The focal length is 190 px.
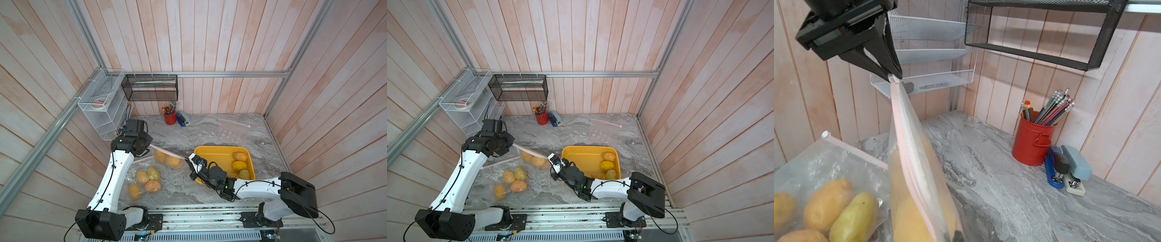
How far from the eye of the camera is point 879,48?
197 millimetres

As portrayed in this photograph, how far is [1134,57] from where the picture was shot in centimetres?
48.2

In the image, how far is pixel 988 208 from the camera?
1.302 ft

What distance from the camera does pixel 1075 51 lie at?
1.823 ft

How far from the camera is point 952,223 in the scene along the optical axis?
8.8cm

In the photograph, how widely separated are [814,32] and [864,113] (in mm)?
464

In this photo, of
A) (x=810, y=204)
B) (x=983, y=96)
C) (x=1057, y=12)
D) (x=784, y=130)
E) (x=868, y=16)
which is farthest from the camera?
(x=983, y=96)

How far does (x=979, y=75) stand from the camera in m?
0.784

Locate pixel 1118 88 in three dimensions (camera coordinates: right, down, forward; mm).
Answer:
(365, -71, 510)

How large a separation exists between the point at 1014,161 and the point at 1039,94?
0.727 ft

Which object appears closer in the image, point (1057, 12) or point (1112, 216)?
point (1112, 216)

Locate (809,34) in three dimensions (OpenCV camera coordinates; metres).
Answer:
(-0.151, -0.077, 0.178)

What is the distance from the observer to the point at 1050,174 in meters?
0.508

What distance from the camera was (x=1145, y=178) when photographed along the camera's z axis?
1.619 ft

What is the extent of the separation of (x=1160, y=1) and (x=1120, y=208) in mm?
396

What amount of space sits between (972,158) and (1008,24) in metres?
0.426

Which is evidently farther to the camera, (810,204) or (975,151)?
(975,151)

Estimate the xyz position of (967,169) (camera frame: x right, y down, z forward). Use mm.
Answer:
(-3, 120, 502)

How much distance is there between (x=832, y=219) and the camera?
0.271 m

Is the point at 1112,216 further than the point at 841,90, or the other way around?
the point at 841,90

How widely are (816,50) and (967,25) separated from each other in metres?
0.470

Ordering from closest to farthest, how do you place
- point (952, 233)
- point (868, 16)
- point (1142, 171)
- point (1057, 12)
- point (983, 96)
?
1. point (952, 233)
2. point (868, 16)
3. point (1142, 171)
4. point (1057, 12)
5. point (983, 96)

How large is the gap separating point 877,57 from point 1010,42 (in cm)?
55.3
